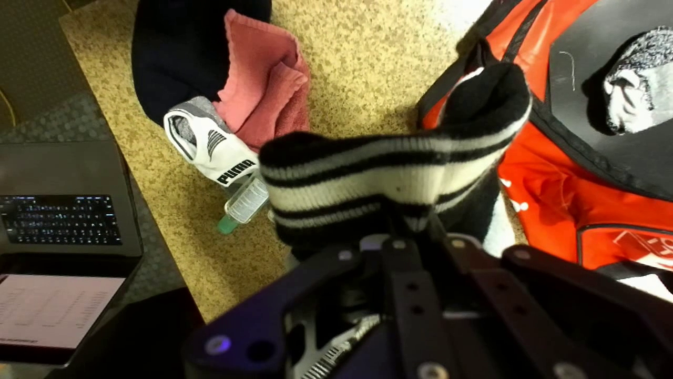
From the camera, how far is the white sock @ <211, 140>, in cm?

44.4 cm or so.

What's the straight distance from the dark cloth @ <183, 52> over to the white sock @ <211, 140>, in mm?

About 97 mm, straight-line.

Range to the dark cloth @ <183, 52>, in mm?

419 mm or so.

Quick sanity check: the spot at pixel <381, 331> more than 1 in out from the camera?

Yep.

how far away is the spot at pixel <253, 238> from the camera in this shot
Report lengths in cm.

The spot at pixel <253, 238> sits about 57.2 cm away.

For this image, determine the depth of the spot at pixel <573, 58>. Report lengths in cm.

Approximately 42.9 cm.

